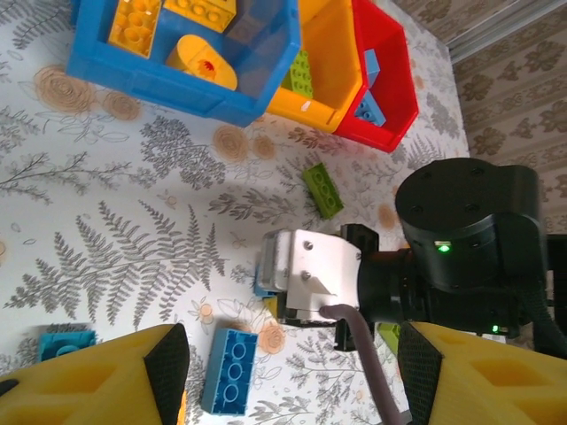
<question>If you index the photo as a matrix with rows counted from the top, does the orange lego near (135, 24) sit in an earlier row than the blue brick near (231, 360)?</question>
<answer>yes</answer>
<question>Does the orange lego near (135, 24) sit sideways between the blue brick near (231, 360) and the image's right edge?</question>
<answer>no</answer>
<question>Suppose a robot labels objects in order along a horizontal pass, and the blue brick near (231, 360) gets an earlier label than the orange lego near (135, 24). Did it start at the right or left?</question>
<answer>right</answer>
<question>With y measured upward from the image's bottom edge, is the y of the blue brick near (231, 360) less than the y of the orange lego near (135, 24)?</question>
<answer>yes</answer>
